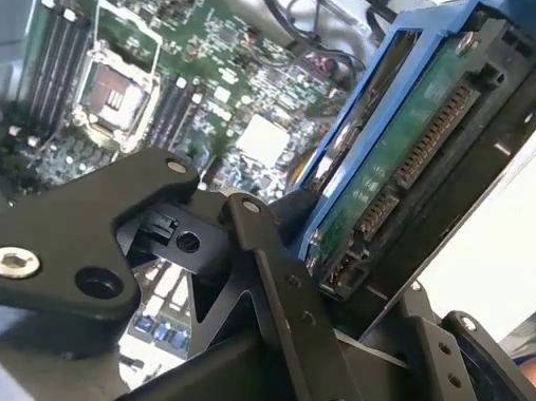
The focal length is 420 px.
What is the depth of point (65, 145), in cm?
47.4
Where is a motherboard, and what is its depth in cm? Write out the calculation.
Pixel: (137, 64)
Endpoints: (20, 85), (343, 93)
Size in the image = sqrt((343 - 20)^2 + (93 - 85)^2) = 323 px
Physical size ≈ 34.5 cm
Depth = focal length * physical size / size in the image = 420 * 34.5 / 323 = 44.9 cm
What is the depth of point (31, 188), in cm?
49.9
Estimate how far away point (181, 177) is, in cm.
10.0
